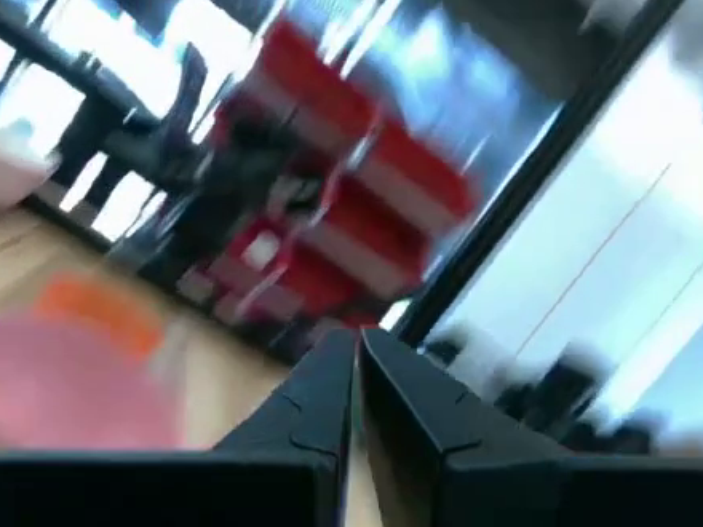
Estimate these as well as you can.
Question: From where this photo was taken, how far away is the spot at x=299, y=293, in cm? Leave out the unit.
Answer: 82.1

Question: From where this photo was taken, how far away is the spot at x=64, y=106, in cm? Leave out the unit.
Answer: 86.0

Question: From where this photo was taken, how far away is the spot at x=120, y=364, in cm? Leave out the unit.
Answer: 36.4

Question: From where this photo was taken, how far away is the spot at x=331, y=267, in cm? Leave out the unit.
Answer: 83.3

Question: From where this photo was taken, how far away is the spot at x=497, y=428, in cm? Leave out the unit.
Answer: 6.6

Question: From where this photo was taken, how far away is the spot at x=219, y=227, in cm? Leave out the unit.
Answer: 75.3

